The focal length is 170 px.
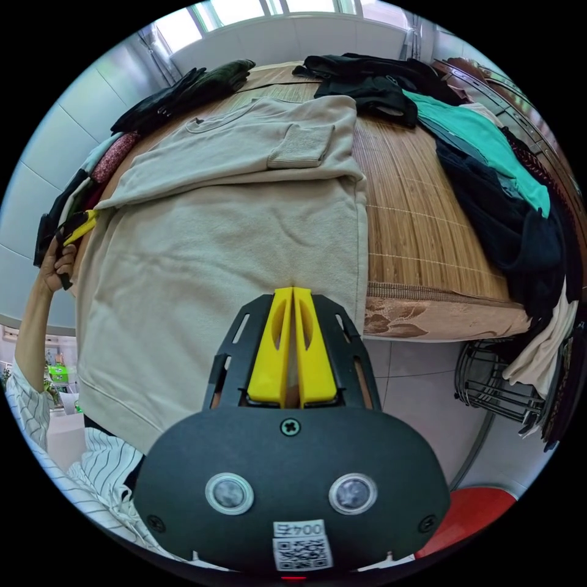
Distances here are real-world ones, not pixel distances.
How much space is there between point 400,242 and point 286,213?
0.142 metres

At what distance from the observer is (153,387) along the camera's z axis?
6.12 inches

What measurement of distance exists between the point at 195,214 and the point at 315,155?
0.181 m

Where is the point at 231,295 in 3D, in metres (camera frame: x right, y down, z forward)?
(-0.067, -0.003, 0.172)

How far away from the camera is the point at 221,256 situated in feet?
0.602

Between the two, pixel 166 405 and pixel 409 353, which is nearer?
pixel 166 405

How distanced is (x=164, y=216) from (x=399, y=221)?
0.348m

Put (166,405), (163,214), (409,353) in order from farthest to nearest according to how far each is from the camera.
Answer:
1. (409,353)
2. (163,214)
3. (166,405)

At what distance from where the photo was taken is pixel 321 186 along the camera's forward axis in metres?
0.190

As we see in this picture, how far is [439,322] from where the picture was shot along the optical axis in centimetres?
19.6

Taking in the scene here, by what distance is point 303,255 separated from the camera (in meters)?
0.174

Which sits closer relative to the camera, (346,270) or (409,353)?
(346,270)

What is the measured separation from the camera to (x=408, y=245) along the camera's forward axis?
0.177m

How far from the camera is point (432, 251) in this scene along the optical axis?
170 mm

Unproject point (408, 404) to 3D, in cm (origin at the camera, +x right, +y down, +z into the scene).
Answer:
(55.2, 51.6, 62.0)

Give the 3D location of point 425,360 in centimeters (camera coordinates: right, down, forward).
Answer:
(63.9, 30.4, 65.4)

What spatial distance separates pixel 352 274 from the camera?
6.40 inches

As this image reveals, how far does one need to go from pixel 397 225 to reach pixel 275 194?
0.162m

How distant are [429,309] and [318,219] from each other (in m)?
0.177

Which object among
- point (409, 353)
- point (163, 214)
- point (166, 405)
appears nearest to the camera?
point (166, 405)

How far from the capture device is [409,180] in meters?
0.194

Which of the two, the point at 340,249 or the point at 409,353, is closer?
the point at 340,249

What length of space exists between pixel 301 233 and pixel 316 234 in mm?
17
